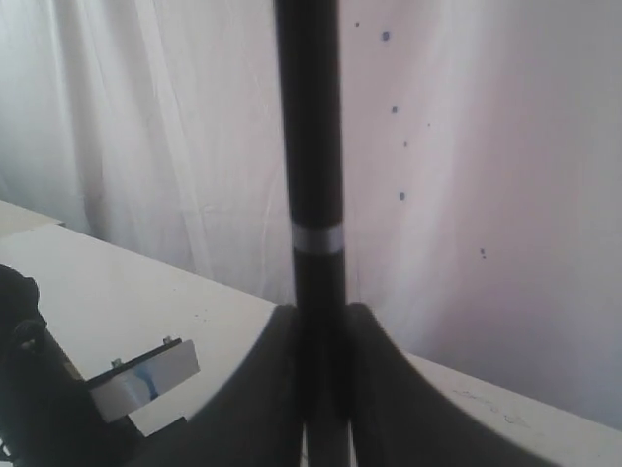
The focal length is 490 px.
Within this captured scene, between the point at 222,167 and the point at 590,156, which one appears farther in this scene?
the point at 222,167

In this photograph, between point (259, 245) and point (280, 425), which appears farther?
point (259, 245)

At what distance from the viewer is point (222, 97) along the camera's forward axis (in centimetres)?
79.5

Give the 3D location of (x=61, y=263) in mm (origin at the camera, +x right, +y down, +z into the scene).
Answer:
(-462, 55, 917)

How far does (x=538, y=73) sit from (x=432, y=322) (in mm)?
323

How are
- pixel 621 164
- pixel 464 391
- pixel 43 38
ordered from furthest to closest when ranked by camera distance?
pixel 43 38 > pixel 464 391 > pixel 621 164

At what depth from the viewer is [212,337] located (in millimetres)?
613

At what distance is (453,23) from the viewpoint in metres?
0.489

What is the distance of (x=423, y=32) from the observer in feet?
1.690

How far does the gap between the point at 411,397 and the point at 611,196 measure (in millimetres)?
447

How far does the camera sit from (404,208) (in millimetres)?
606

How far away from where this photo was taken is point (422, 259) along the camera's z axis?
610 millimetres

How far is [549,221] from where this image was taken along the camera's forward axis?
0.486 m

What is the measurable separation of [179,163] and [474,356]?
647 millimetres

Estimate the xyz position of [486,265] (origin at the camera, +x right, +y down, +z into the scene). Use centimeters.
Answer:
(19.6, 3.6, 55.0)

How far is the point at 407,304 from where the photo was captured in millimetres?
650

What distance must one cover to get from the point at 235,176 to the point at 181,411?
446 millimetres

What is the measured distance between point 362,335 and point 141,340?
58.1 centimetres

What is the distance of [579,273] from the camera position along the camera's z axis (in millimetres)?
482

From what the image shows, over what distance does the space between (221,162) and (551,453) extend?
0.652m

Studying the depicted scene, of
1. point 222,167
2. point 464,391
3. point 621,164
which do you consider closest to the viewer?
point 621,164

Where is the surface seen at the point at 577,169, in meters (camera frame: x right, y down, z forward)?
(0.247, -0.059, 0.452)

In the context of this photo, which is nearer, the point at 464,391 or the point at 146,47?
the point at 464,391
